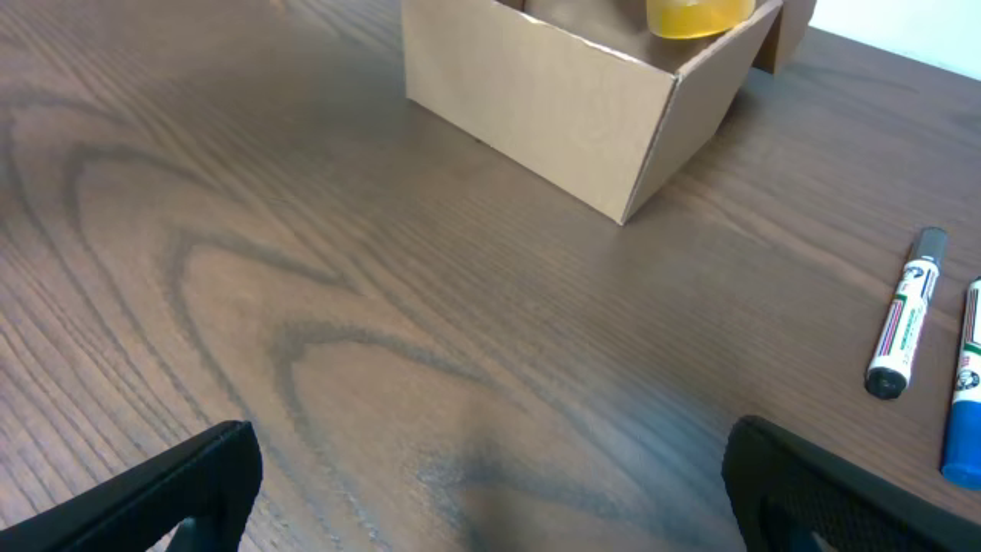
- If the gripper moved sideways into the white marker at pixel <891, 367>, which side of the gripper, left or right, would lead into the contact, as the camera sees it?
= right
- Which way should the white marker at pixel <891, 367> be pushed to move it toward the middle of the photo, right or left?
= left
